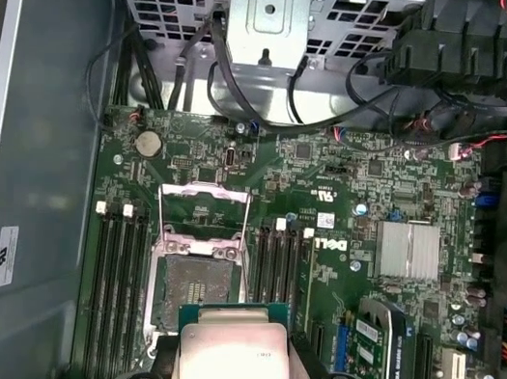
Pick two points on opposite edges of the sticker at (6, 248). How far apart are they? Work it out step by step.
Actual size: about 3.0 cm
Edge pixels: (1, 287), (10, 227)
Apparent size = sqrt((10 - 1)^2 + (287 - 227)^2) = 61 px
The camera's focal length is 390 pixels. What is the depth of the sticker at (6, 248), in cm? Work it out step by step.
Distance = focal length * actual size / apparent size = 390 * 3.0 / 61 = 19.2 cm
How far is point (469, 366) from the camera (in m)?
0.288
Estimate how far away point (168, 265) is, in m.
0.295
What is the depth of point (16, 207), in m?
0.198
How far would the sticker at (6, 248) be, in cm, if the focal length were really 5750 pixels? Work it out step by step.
Distance = focal length * actual size / apparent size = 5750 * 3.0 / 61 = 282.8 cm
